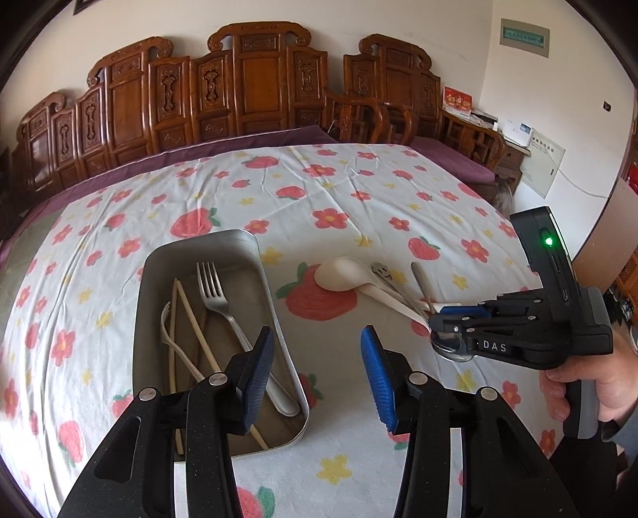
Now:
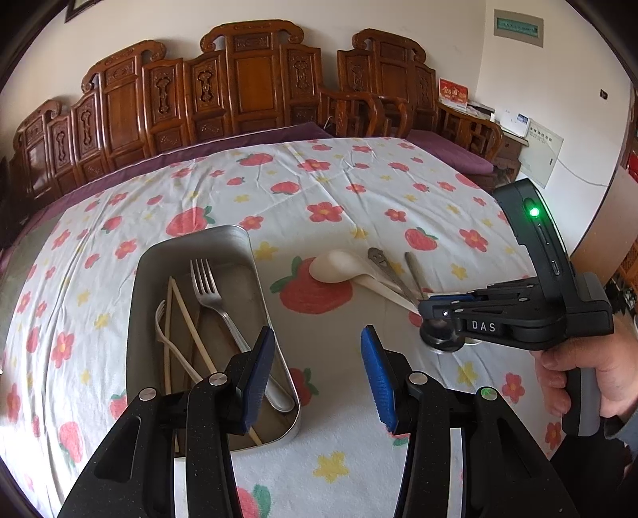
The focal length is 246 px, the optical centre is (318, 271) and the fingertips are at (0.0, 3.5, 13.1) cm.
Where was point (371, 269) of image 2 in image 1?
[375, 278]
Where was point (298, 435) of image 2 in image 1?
[303, 439]
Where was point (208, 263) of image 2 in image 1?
[214, 267]
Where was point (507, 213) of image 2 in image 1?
[522, 239]
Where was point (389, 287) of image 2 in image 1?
[393, 297]
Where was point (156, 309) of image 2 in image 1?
[161, 311]
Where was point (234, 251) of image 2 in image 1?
[241, 255]
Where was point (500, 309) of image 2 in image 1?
[511, 329]
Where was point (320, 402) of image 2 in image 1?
[324, 407]
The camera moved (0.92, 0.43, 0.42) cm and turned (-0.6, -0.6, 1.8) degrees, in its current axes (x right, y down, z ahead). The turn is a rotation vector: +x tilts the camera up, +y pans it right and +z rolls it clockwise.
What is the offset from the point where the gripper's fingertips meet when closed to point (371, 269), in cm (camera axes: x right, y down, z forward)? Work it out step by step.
In image 1: (375, 278)
Lens distortion: small
With the camera's turn undone = (375, 278) rotated by (0.6, 0.6, -1.8) degrees = (378, 274)
Parallax in x = 378 − 371 = 7 px, too small to triangulate
Depth by eye ≈ 26.3 cm
Right of the camera = (x − centre x) × depth / focal length = (371 − 318) × 26.3 / 246 = 5.7 cm
Down from the camera = (y − centre y) × depth / focal length = (269 − 271) × 26.3 / 246 = -0.2 cm
Offset = (right, down, depth) − fingertips = (5.7, -0.2, 26.3) − (0.0, 3.5, 13.1) = (5.7, -3.7, 13.2) cm
Would closing now pinch that exact spot? no
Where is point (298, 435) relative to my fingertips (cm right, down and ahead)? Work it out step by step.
In image 1: (303, 439)
Lens distortion: too large to triangulate
Depth by eye ≈ 15.9 cm
Right of the camera ≈ -1.5 cm
Down from the camera ≈ 12.7 cm
Offset = (right, down, depth) − fingertips = (-1.5, 12.7, 15.9) − (0.0, 3.5, 13.1) = (-1.5, 9.2, 2.8) cm
Would closing now pinch that exact spot? no
